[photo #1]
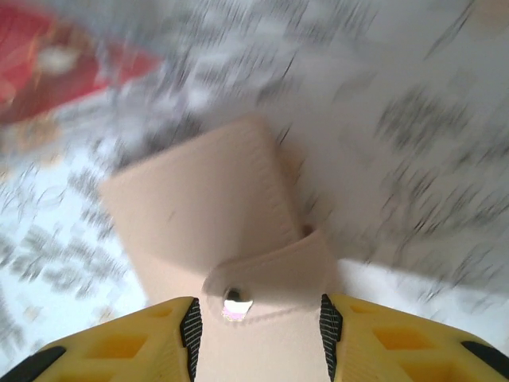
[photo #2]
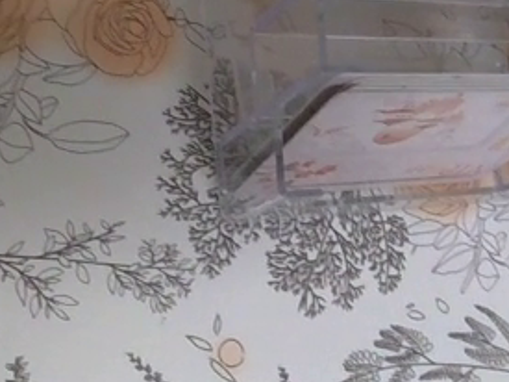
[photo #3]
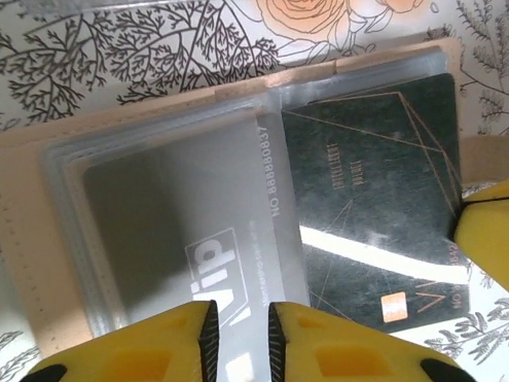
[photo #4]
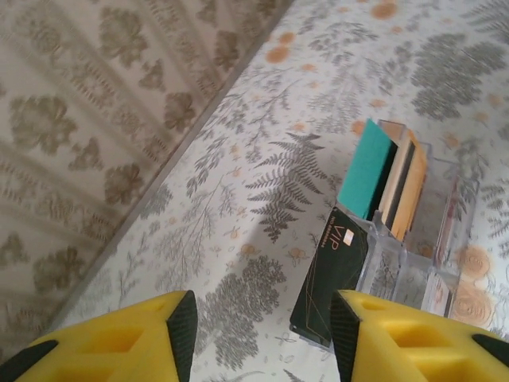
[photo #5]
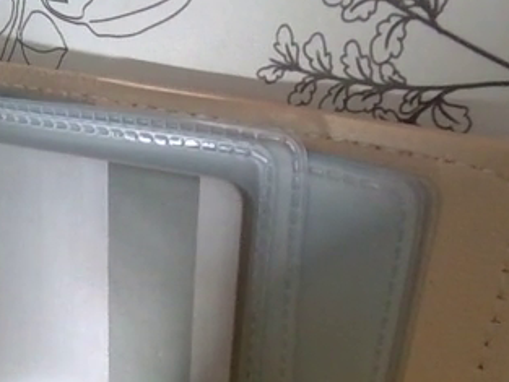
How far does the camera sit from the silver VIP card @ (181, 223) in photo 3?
about 0.104 m
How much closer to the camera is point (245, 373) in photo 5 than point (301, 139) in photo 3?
0.032 m
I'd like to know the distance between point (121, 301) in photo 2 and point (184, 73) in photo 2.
about 0.062 m
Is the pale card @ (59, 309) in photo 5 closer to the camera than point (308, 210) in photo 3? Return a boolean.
true
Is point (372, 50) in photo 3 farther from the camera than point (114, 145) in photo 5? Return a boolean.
true
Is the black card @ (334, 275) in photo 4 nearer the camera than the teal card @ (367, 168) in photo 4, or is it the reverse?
the black card
